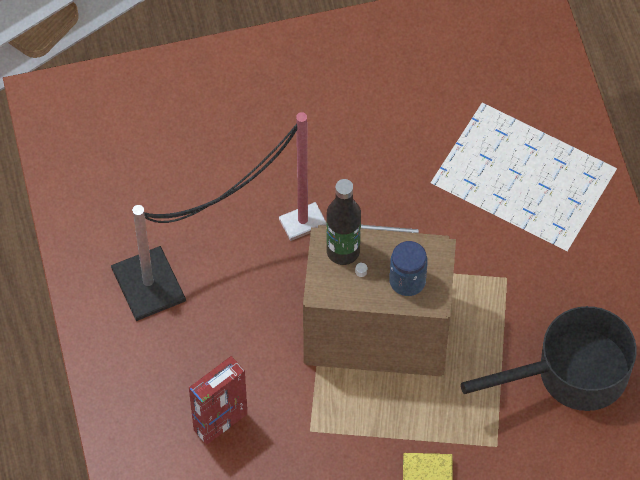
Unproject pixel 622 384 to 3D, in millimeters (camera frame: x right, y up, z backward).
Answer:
(549, -262, -4337)

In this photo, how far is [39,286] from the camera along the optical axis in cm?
522.8

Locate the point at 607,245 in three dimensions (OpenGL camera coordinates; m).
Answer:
(0.547, -0.010, -4.547)

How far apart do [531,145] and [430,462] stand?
2.329 feet

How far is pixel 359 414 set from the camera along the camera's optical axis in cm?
438.1

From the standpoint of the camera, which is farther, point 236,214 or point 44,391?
point 44,391

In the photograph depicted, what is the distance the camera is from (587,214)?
15.022 ft

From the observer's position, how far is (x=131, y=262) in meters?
4.513

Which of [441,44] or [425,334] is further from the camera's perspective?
[441,44]

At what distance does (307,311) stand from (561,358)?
519 millimetres

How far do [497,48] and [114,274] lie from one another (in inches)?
35.41

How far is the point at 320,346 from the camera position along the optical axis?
14.279ft

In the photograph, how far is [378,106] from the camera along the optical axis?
15.396 feet

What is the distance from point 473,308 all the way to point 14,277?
4.004ft

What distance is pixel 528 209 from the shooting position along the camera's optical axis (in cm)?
458.4

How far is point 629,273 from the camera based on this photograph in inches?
177.91

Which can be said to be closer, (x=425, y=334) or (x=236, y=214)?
(x=425, y=334)

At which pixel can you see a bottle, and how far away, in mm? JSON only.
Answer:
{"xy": [343, 225], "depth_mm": 4128}
